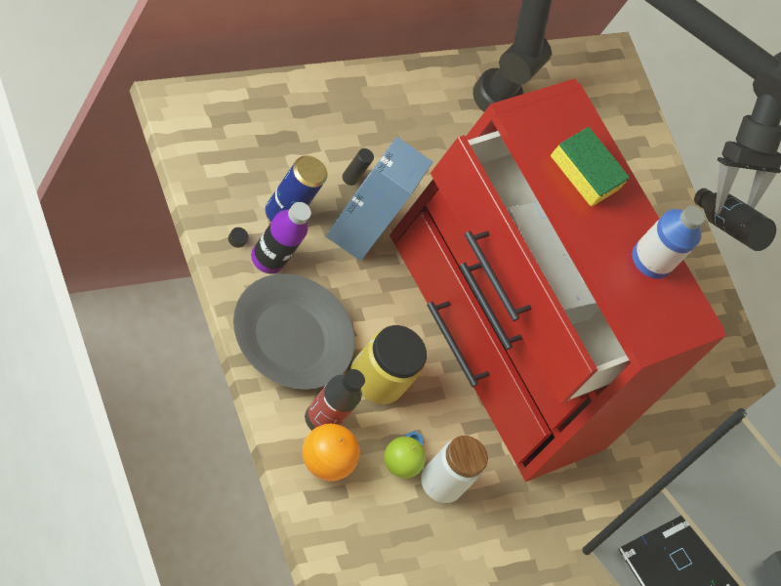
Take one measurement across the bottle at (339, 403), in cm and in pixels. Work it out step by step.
Actual span: about 5.1 cm
Edges: (322, 389), (350, 412)
Apparent span = sqrt((350 - 322)^2 + (412 - 389)^2) = 36 px
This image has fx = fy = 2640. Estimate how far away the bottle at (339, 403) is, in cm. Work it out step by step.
Depth = focal length * actual span / apparent span = 2640 * 5.1 / 36 = 374.0 cm
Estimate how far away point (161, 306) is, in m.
4.812
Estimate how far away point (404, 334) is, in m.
3.831
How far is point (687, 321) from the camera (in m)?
3.665
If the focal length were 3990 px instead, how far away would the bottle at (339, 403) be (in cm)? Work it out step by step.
Depth = focal length * actual span / apparent span = 3990 * 5.1 / 36 = 565.2 cm
